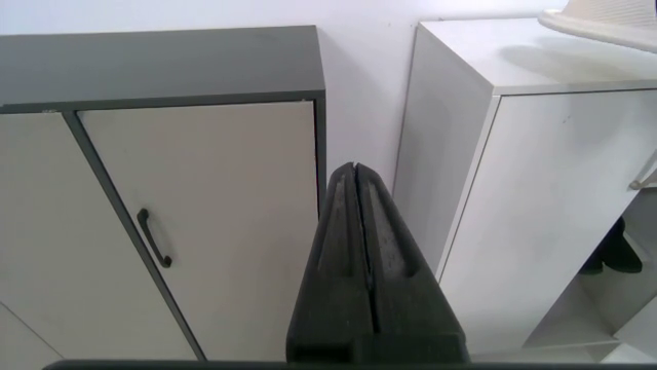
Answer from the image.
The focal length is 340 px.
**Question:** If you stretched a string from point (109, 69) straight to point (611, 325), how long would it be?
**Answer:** 1.030 metres.

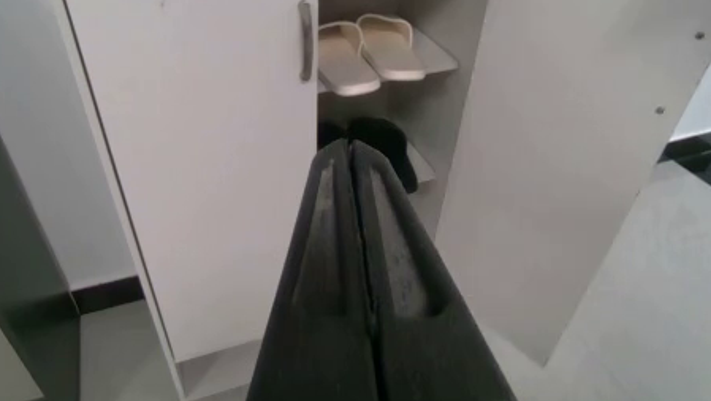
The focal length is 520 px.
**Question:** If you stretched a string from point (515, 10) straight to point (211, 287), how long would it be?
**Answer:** 0.533 metres.

